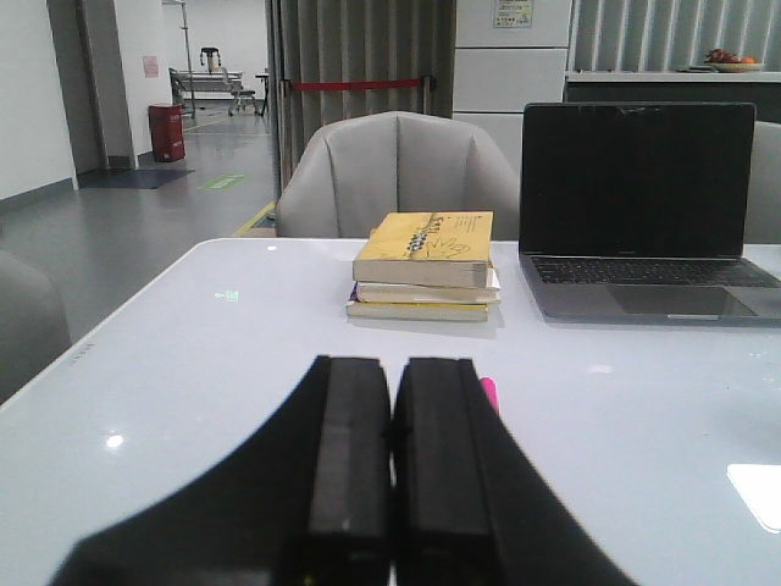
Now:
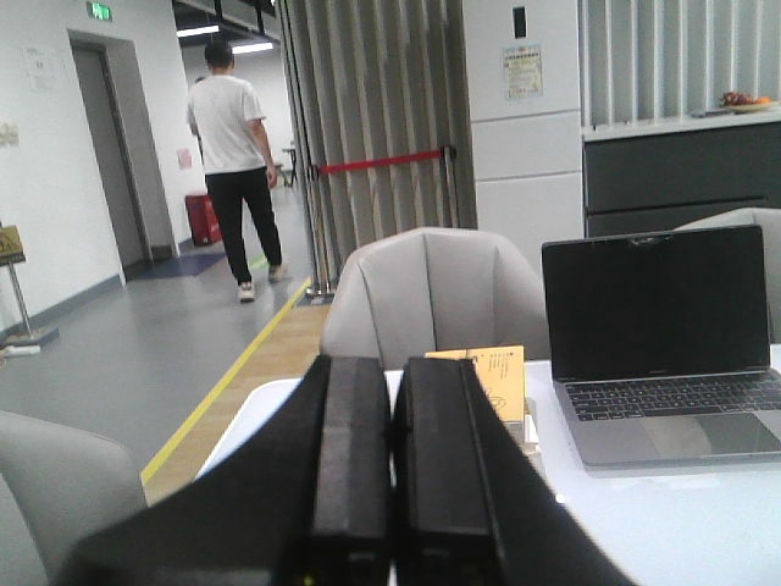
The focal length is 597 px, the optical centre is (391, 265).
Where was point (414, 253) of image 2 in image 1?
[385, 134]
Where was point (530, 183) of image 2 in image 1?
[507, 120]
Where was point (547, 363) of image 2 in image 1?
[514, 243]
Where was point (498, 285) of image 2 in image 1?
[471, 174]
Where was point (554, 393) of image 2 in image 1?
[519, 264]
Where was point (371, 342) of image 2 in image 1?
[331, 221]
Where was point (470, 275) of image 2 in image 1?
[442, 163]
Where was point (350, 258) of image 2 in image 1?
[317, 133]
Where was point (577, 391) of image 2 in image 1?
[543, 262]
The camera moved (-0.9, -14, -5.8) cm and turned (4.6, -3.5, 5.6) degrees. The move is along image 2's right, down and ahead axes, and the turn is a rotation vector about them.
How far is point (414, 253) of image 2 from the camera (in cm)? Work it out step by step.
Same point in image 1: (385, 134)
Lens distortion: small
Without the rotation = (385, 134) rotated by (-4.6, 3.5, -5.6) degrees = (411, 183)
Shift in y = 183 − 253 = -70 px
Pixels from centre = 183 − 265 = -82 px
Depth = (focal length × move down − pixels from centre × move ahead) ÷ shift = (597 × (-14) − (-82) × (-5.8)) ÷ (-70) = (-8358 − 475.6) ÷ (-70) = -8833.6 ÷ (-70) = 126.2 cm
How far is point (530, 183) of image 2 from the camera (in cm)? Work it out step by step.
Same point in image 1: (507, 120)
Lens distortion: small
Without the rotation = (507, 120) rotated by (-4.6, 3.5, -5.6) degrees = (531, 156)
Shift in y = 156 − 183 = -27 px
Pixels from centre = 156 − 265 = -109 px
Depth = (focal length × move down − pixels from centre × move ahead) ÷ shift = (597 × (-14) − (-109) × (-5.8)) ÷ (-27) = (-8358 − 632.2) ÷ (-27) = -8990.2 ÷ (-27) = 333.0 cm
